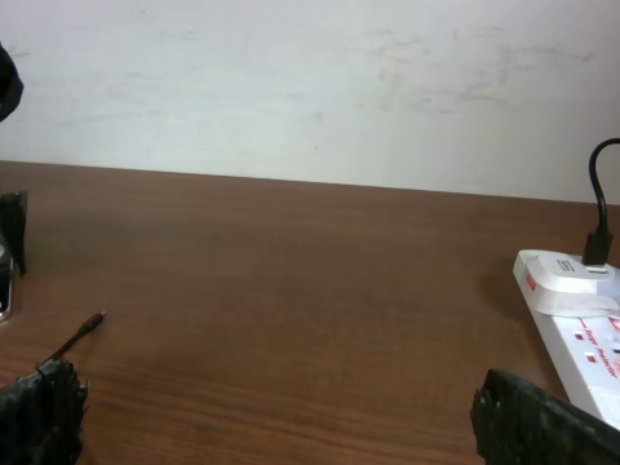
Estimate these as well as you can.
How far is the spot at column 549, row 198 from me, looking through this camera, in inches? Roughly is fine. 24 inches
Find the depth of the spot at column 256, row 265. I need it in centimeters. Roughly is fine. 44 centimeters
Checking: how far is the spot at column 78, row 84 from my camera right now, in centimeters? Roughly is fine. 61 centimeters
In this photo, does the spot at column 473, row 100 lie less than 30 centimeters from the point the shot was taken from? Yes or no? no
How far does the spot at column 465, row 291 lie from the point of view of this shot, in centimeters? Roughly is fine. 41 centimeters
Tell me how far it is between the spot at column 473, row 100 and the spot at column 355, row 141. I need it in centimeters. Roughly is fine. 16 centimeters
